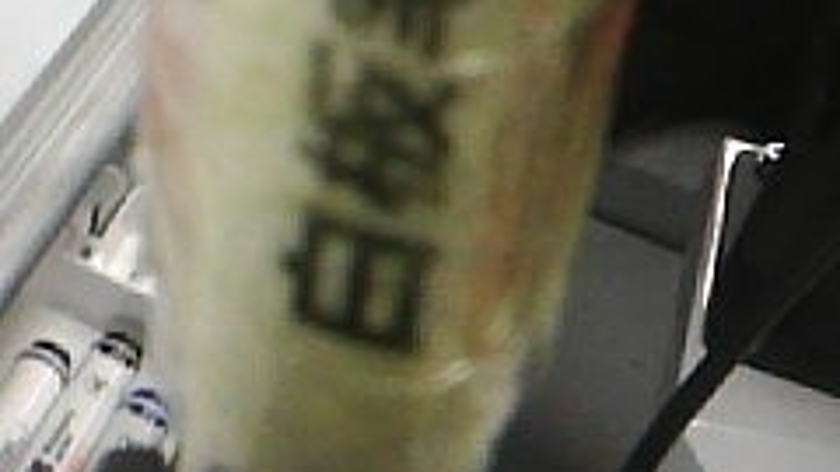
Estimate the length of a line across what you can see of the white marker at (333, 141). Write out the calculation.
Real span ≈ 2.2 cm
Endpoints: (146, 110), (591, 184)
Apparent span = √((591 − 146)² + (184 − 110)²) = 451 px
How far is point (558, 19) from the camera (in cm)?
7.5
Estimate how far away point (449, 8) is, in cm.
7.4
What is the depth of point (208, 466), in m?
0.084
